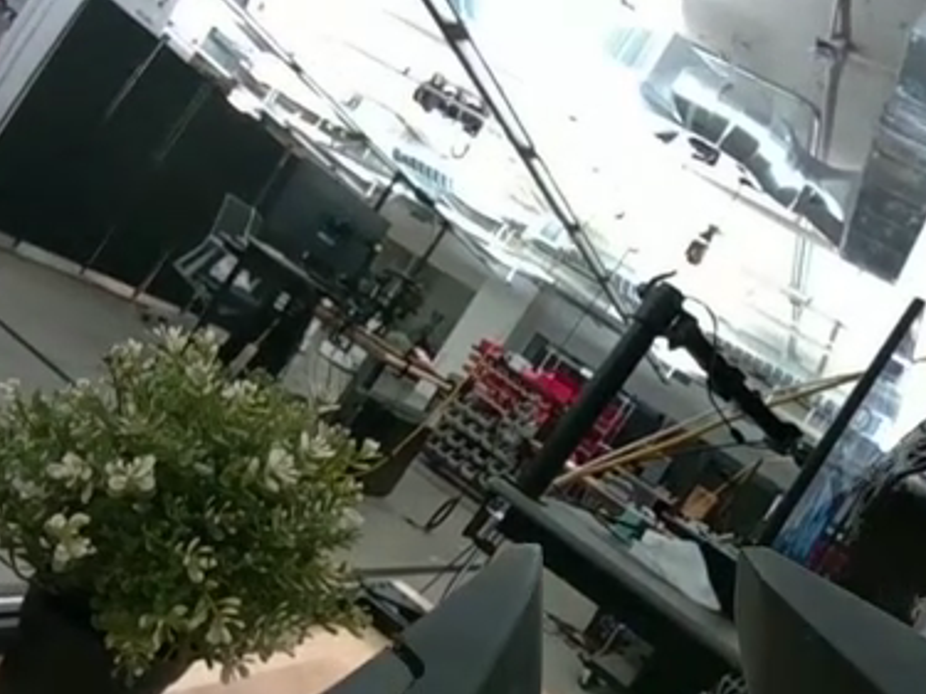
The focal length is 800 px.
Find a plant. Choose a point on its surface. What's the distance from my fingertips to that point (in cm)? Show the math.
Where the fingertips would meet: pixel (644, 580), depth ≈ 11.0 cm
Plant: pixel (159, 490), depth ≈ 35.2 cm
Forward = object depth − fingertip depth = 35.2 − 11.0 = 24.2 cm
Right of the fingertips ≈ -19.2 cm
Down from the fingertips ≈ 0.3 cm
Distance = √(forward² + right² + down²) = √(24.2² + (-19.2)² + 0.3²) = 30.9 cm
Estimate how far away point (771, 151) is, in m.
3.630
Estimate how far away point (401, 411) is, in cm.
434.3
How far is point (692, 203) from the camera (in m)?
4.413
